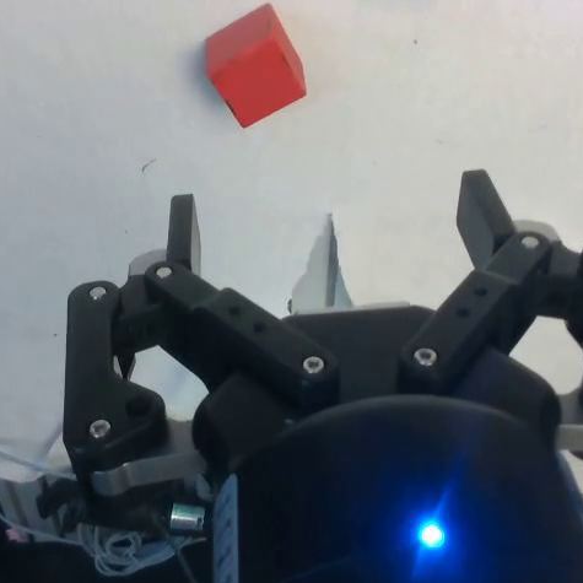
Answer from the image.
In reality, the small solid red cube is 5.8 centimetres wide.
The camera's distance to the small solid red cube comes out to 47.0 centimetres.
